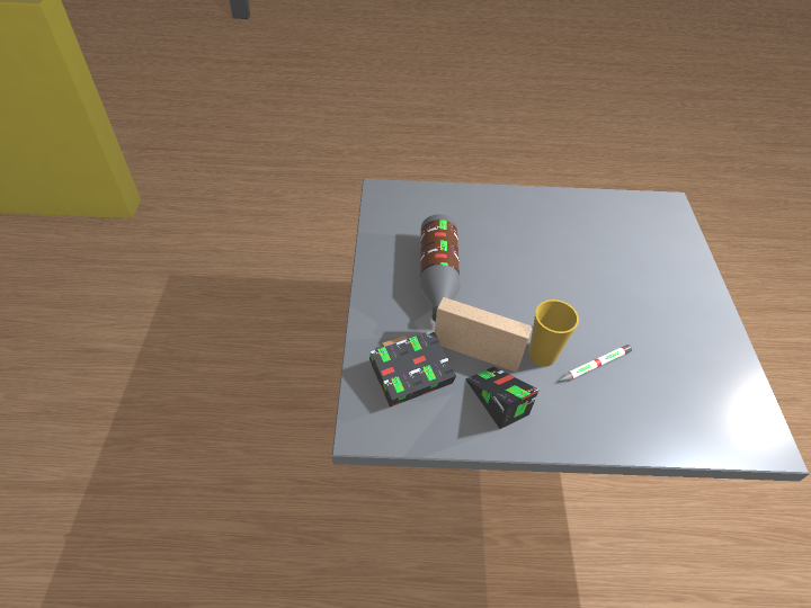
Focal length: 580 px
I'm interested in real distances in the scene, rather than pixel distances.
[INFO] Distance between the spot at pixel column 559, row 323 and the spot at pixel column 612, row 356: 4.3 inches
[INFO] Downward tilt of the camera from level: 50°
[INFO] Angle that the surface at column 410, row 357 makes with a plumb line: 78°
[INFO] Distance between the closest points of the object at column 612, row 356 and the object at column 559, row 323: 1.1 inches
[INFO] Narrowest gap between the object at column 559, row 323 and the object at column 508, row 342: 0.3 inches
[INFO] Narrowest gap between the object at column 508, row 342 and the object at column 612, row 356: 2.6 inches
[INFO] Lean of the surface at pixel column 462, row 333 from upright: 0°
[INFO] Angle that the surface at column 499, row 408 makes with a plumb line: 0°
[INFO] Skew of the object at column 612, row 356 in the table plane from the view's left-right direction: 28°
